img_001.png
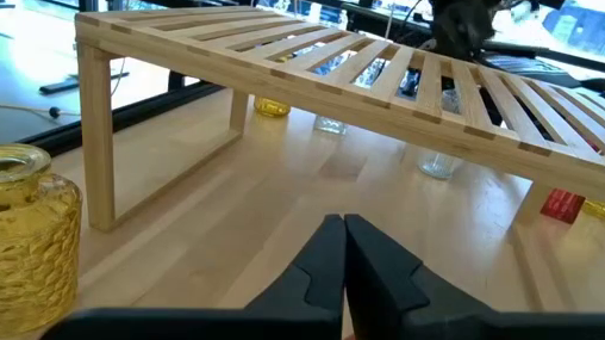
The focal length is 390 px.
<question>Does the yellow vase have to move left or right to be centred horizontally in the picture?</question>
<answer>right</answer>
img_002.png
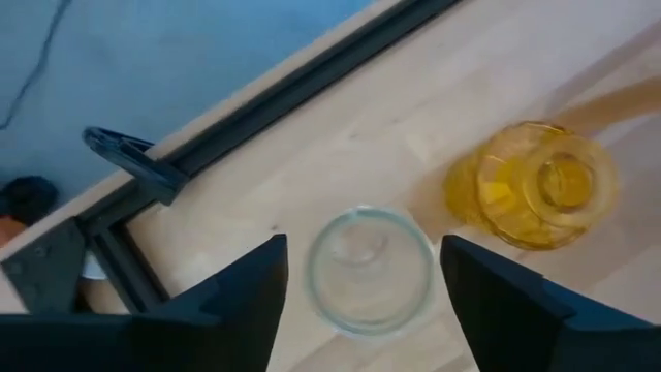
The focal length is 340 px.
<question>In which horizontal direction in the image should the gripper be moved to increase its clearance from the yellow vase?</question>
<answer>left</answer>
